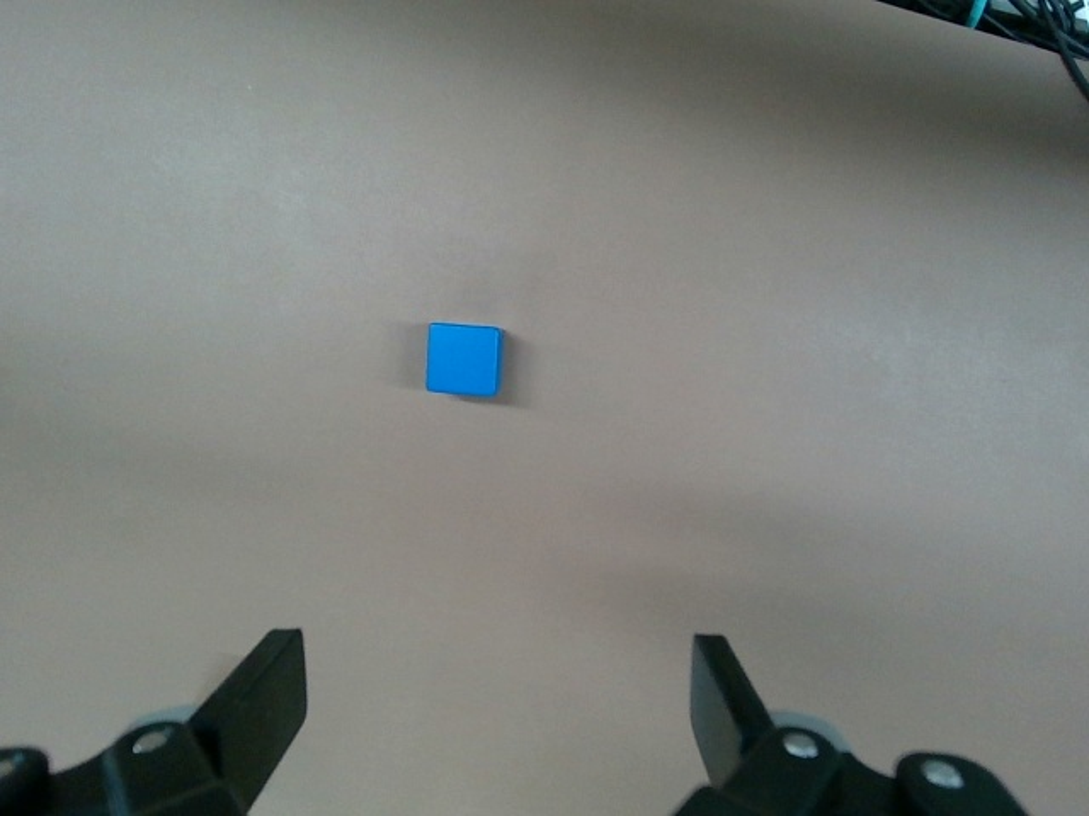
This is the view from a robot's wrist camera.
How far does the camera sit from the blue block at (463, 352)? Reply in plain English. Measured from the camera, the blue block at (463, 352) is 464 millimeters away.
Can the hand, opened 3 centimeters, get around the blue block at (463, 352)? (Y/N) N
